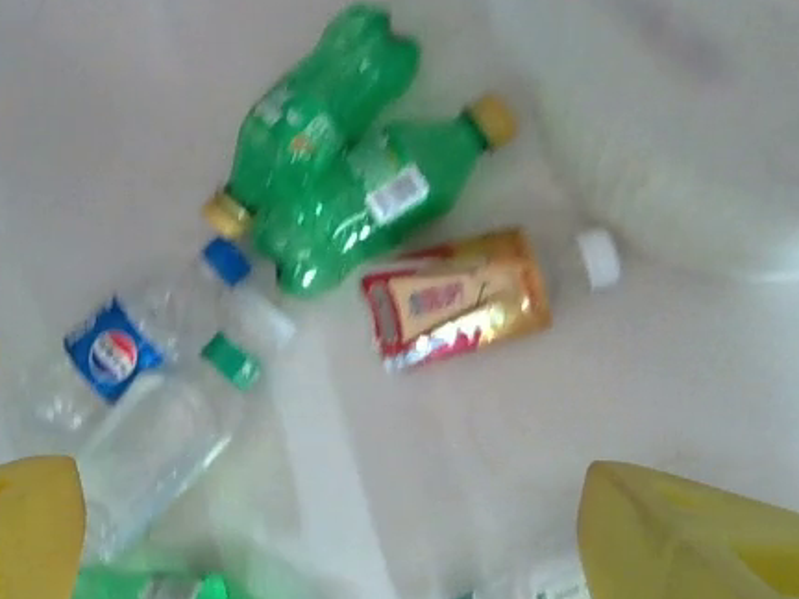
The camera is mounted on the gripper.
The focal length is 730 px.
Suppose I rotate this shot 90° clockwise to make it portrait. Will the amber bottle at (457,294) sit higher or lower in the frame than the loose white cap at (596,257)?
A. higher
B. lower
=> A. higher
If this photo were rotated a quarter turn counterclockwise, would the amber bottle at (457,294) end up above or below the loose white cap at (596,257)?
A. below
B. above
=> A. below
